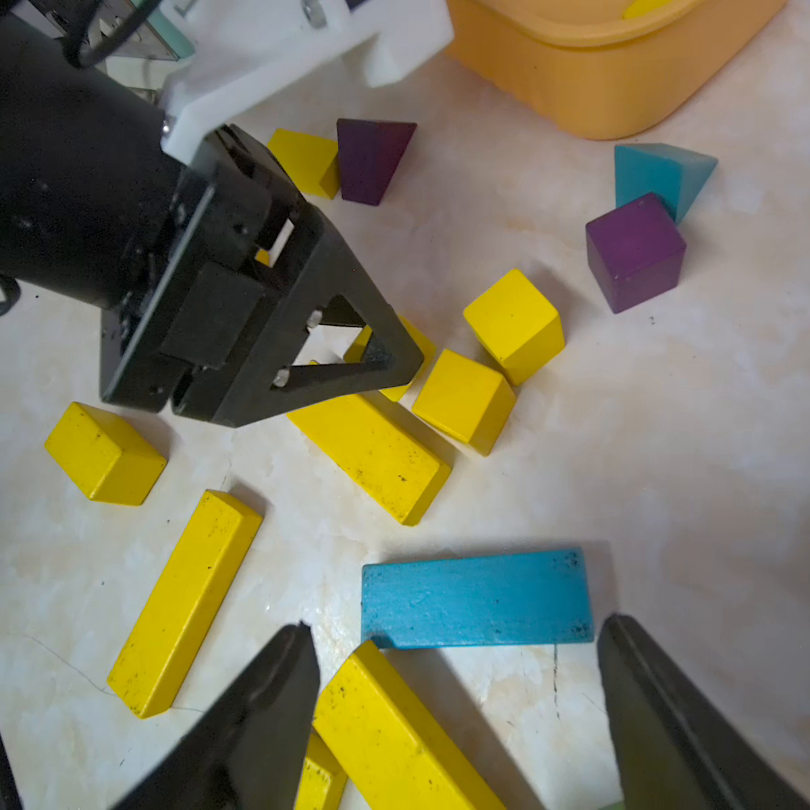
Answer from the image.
Q: Which would be the incorrect pick if the instruction was 'take the one on the left in this view', the yellow block near (178, 614) or the cube near (511, 316)?
A: The cube
Q: If you widened the canvas to add room next to the cube near (511, 316) on the side away from the yellow block near (178, 614), which edge would you extend, right or left?
A: Right
Q: If a loop walks image rows from top to bottom, which of the cube near (511, 316) or the yellow block near (178, 614) does it hit first?
A: The cube
